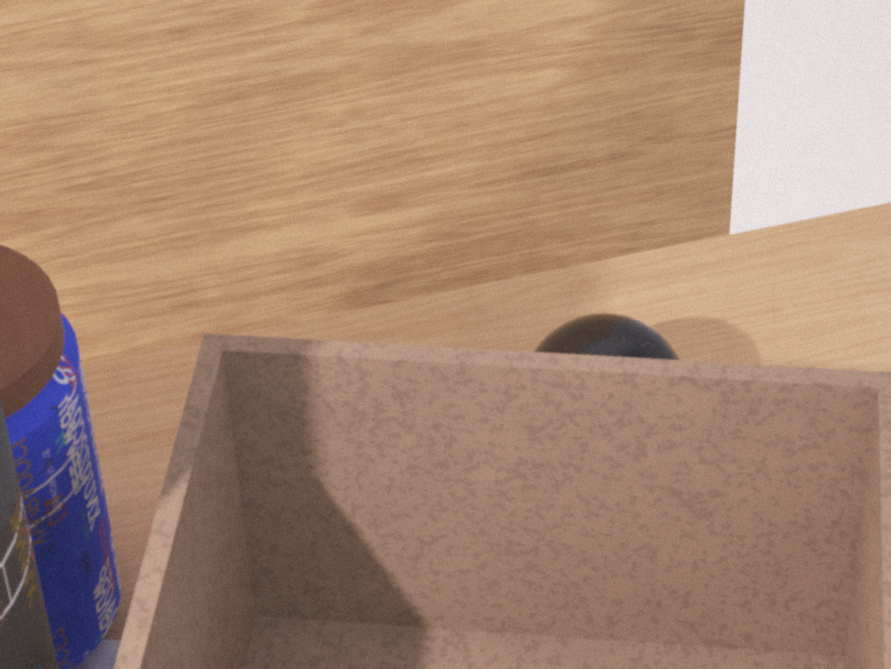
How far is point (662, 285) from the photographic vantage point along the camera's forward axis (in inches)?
35.43

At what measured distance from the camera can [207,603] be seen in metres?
0.704

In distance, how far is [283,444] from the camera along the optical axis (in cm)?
73.0

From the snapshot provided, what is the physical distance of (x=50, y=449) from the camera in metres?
0.708

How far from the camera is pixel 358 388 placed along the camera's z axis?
71.0 centimetres

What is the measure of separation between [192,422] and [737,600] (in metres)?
0.184

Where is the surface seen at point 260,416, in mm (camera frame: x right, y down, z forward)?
(-55, 24, 722)

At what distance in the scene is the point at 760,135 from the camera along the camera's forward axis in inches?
86.63

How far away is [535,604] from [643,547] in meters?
0.044

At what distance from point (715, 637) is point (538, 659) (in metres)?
0.056

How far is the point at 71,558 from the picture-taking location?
74.0cm

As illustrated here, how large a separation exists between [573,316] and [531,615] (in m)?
0.153

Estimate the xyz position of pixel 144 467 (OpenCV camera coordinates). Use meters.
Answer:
(-0.103, 0.045, 0.839)

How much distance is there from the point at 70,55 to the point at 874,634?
0.577 meters

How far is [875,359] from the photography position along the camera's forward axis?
2.848 ft

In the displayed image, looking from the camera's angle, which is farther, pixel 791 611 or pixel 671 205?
pixel 671 205

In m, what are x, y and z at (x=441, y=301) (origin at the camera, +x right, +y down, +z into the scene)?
(-0.001, -0.012, 0.897)

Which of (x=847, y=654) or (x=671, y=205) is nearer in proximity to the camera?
(x=847, y=654)

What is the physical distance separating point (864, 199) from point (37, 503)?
1.507m

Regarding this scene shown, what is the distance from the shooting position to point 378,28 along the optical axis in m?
1.144

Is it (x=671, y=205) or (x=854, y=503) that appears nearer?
(x=854, y=503)
